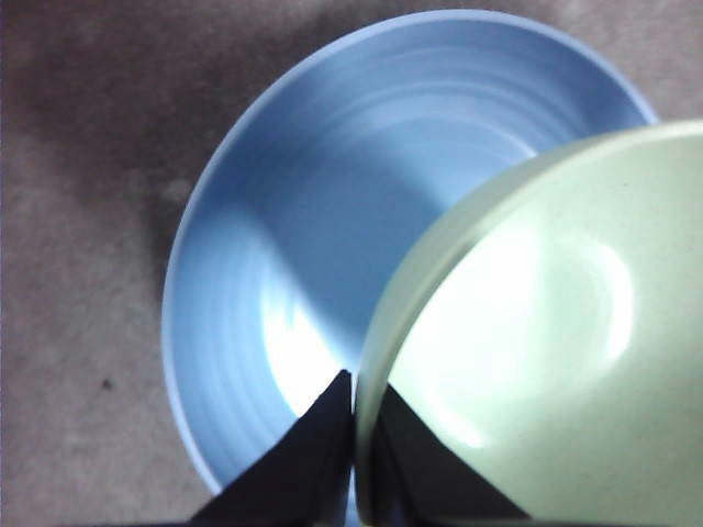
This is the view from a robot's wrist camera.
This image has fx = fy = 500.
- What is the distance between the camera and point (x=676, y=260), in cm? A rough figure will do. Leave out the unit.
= 15
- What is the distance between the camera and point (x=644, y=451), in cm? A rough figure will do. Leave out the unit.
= 16
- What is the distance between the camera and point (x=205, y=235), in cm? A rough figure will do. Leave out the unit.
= 15
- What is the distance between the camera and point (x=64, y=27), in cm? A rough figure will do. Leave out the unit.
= 15
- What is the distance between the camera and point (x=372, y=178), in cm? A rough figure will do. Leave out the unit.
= 18
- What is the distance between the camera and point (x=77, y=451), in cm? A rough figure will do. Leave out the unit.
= 17
